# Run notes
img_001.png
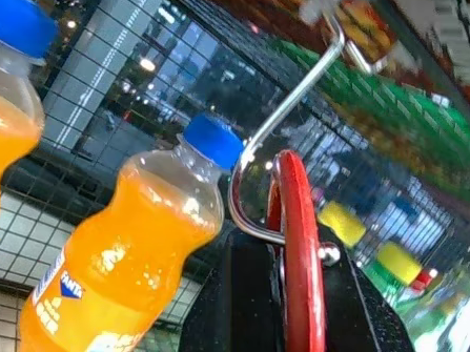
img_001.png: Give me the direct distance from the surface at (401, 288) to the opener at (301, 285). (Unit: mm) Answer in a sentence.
In the real scene, the surface at (401, 288) and the opener at (301, 285) are separated by 234 mm, point to point.
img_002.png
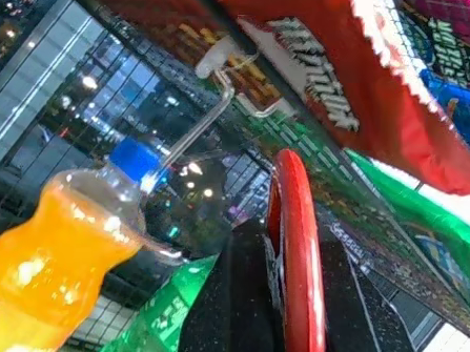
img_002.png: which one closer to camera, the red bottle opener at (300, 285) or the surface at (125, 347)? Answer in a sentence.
Comparing the red bottle opener at (300, 285) and the surface at (125, 347), the smaller distance from the camera belongs to the red bottle opener at (300, 285).
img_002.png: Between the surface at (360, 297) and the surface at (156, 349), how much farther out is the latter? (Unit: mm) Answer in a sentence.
The depth gap between the surface at (360, 297) and the farther surface at (156, 349) is 207 mm.
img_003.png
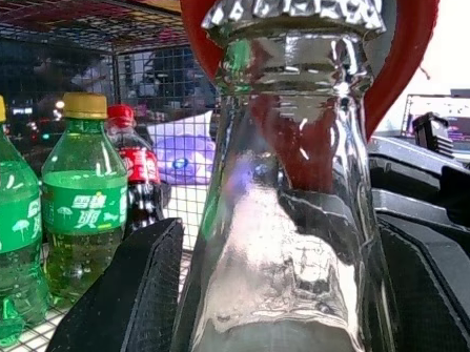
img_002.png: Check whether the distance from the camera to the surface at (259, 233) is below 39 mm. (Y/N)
N
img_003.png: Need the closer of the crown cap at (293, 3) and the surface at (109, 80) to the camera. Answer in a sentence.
The nearer to the camera, of the crown cap at (293, 3) and the surface at (109, 80), is the crown cap at (293, 3).
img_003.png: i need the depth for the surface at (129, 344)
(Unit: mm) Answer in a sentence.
Measured from the camera, the surface at (129, 344) is 63 mm away.
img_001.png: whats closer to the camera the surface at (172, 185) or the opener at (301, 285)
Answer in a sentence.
Of the surface at (172, 185) and the opener at (301, 285), the one in front from the camera's view is the opener at (301, 285).
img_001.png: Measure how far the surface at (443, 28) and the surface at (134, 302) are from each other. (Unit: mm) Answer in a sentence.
The direct distance between the surface at (443, 28) and the surface at (134, 302) works out to 178 mm.
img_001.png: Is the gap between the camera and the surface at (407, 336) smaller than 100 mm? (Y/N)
Y
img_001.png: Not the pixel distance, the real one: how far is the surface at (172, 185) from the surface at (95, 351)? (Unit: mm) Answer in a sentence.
Measured point to point, the surface at (172, 185) and the surface at (95, 351) are 96 mm apart.
